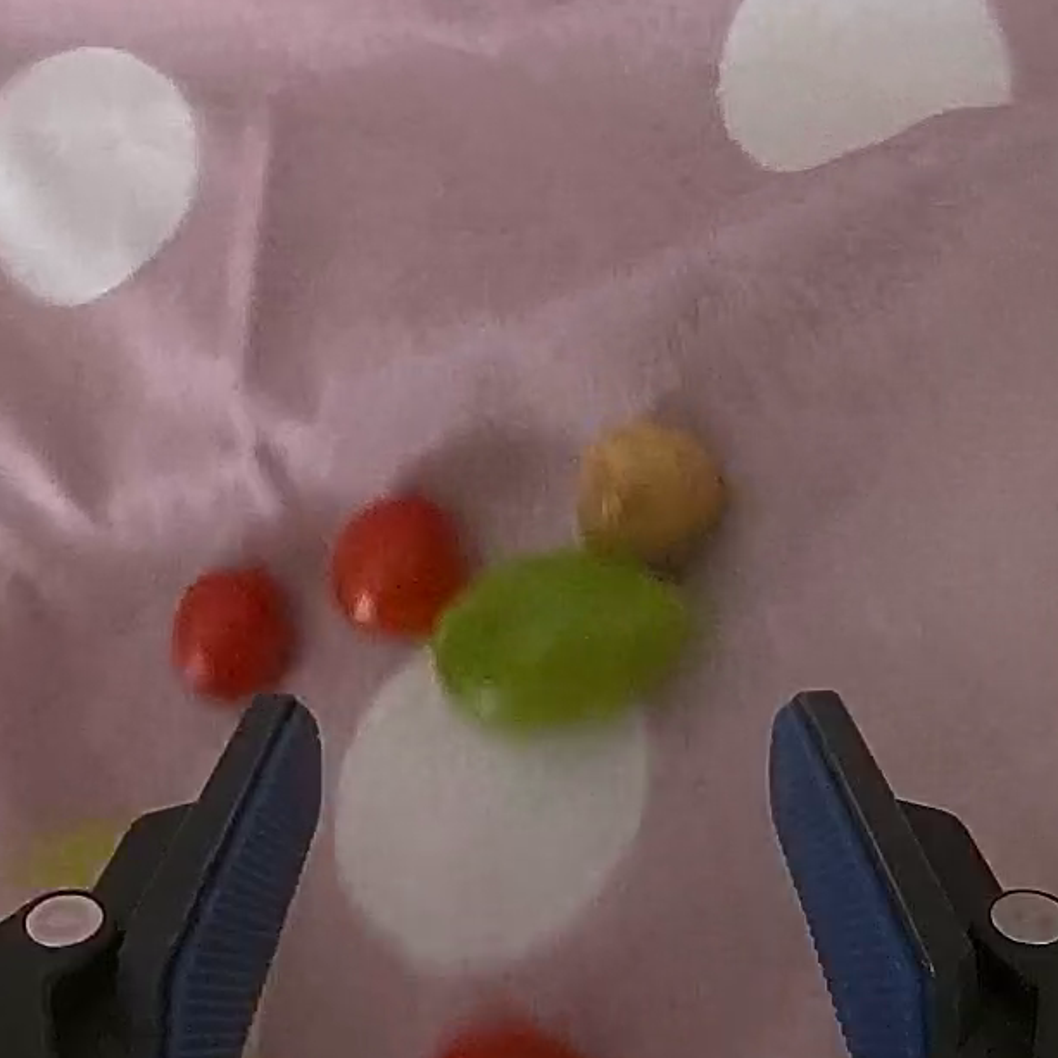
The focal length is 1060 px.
How far should the jaws open to grab the green mango? Use centimetres. No need to be exact. Tell me briefly.

It measures about 3 centimetres.

Now find how far the tomato @ (397, 570) is from the green mango @ (560, 641). Use centimetres. No need to be exact. Tell me briefly.

I get 5 centimetres.

Can you estimate how long the green mango is? Use centimetres. No need to be exact. Tell me briefly.

Somewhere around 4 centimetres.

